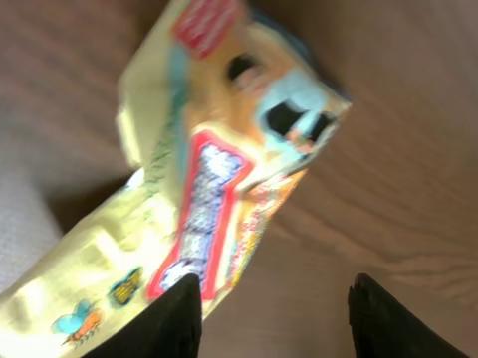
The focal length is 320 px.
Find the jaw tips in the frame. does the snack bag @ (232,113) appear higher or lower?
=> Higher.
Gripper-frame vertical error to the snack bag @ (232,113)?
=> Up: 1.3in.
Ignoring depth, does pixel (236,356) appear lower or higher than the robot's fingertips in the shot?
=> Lower.
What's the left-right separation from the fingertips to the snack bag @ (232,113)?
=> Left: 0.7in.
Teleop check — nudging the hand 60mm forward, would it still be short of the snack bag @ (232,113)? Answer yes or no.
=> Yes.
